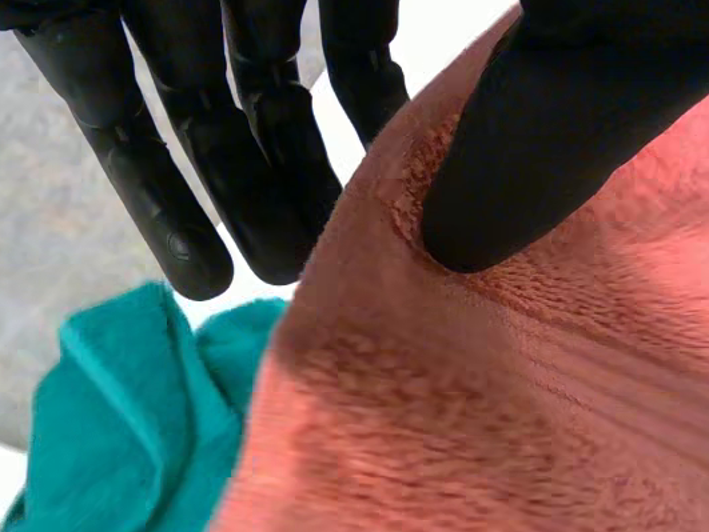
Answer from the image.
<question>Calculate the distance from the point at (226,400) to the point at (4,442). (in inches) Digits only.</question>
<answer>19.2</answer>
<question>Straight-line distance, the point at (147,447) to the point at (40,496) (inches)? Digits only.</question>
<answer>2.4</answer>
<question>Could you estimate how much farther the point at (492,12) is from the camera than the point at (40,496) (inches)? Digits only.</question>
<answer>9.3</answer>
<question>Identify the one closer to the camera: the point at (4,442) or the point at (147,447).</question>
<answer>point at (147,447)</answer>
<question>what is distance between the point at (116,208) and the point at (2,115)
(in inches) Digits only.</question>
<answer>5.7</answer>
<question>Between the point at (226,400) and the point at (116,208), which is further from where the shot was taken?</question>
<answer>point at (116,208)</answer>
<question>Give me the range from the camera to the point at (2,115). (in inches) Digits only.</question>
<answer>21.3</answer>
